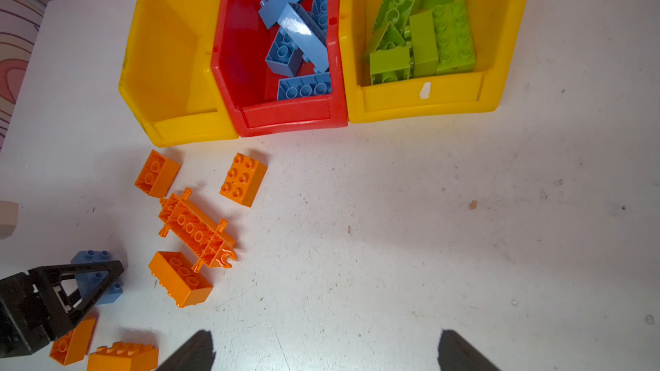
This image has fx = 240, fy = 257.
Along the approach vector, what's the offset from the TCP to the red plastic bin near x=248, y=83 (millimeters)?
229 millimeters
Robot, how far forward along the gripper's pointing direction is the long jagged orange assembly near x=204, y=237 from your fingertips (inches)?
6 inches
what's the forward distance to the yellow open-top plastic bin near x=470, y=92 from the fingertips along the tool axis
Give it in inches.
6 inches
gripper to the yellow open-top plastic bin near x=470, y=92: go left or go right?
right
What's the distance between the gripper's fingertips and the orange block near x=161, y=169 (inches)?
12 inches
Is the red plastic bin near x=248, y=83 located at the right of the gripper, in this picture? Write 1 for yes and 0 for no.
0
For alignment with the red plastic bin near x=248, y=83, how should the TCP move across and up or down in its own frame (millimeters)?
76 millimeters left, 80 millimeters up
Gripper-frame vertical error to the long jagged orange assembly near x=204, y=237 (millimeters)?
59 millimeters down
